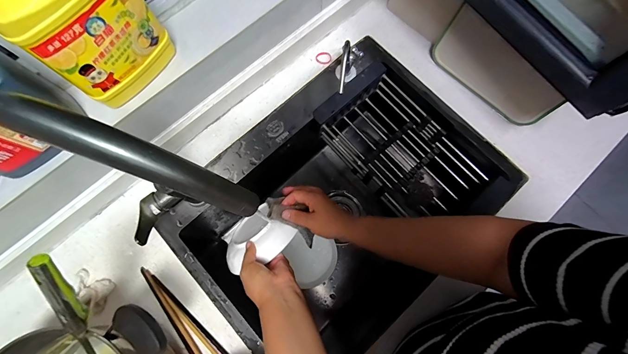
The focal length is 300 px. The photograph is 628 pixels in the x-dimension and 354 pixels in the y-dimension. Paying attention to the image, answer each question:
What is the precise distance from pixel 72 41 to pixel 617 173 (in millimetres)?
1783

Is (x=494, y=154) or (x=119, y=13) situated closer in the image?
(x=119, y=13)

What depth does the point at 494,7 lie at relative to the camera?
40.3cm

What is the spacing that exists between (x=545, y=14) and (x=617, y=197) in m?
1.364

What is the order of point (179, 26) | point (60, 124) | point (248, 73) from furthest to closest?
point (248, 73) → point (179, 26) → point (60, 124)

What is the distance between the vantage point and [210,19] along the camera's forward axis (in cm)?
52.3

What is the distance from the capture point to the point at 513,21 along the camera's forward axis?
0.397m

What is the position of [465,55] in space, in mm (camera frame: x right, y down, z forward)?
(294, -235, 572)

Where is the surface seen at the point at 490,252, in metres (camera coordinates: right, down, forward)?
(0.199, 0.084, 0.333)

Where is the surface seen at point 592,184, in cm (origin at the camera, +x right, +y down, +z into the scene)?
(119.6, 3.3, 127.2)

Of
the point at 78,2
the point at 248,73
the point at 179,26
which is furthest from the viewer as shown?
the point at 248,73

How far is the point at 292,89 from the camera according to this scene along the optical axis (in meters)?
0.606

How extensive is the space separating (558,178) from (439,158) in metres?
0.211

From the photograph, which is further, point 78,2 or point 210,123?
point 210,123

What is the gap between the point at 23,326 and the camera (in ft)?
1.600

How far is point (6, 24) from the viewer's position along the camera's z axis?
0.288 metres

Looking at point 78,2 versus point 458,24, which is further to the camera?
point 458,24

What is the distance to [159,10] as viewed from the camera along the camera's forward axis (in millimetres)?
478

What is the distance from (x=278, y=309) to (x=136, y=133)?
40.2 centimetres

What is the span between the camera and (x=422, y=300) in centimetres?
51.5

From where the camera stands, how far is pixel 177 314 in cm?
49.7

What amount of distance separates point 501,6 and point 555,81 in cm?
12.4

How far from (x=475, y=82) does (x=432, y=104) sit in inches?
3.55
